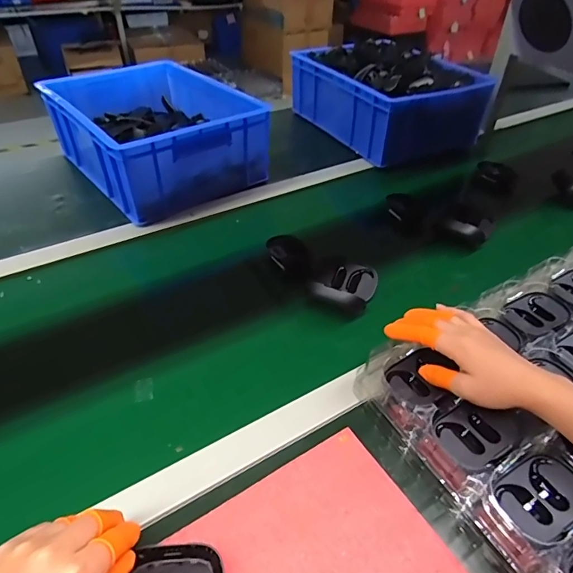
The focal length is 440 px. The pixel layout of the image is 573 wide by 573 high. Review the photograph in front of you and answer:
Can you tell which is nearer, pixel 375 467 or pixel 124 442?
pixel 375 467

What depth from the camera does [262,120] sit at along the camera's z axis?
0.79 m

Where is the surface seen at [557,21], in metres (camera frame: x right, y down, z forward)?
(0.514, -0.502, 0.832)

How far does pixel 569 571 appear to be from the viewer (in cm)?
34.4

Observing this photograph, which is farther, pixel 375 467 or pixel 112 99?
pixel 112 99

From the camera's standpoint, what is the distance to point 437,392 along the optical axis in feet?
1.52

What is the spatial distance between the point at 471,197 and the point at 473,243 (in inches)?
14.16

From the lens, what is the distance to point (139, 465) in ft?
2.06

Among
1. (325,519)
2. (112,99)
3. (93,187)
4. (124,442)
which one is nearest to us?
(325,519)

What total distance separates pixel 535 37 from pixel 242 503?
3.498 feet

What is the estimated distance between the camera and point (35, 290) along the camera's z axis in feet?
2.10

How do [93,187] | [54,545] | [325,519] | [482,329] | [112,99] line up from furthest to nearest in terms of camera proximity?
[112,99] → [93,187] → [482,329] → [325,519] → [54,545]

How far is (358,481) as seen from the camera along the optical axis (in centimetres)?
42.4

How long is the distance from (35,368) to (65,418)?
0.08 m

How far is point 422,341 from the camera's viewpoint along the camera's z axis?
46.4cm

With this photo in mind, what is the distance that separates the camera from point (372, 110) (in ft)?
2.90

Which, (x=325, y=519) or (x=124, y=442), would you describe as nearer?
(x=325, y=519)

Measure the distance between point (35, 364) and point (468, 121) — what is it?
91.8cm

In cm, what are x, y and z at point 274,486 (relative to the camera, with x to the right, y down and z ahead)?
(-1.2, 19.2, 42.2)

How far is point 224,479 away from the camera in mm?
421

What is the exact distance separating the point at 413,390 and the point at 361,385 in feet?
0.18

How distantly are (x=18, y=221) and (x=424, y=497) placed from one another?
749mm

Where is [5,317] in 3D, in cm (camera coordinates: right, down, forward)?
(-38.9, 4.3, 60.8)
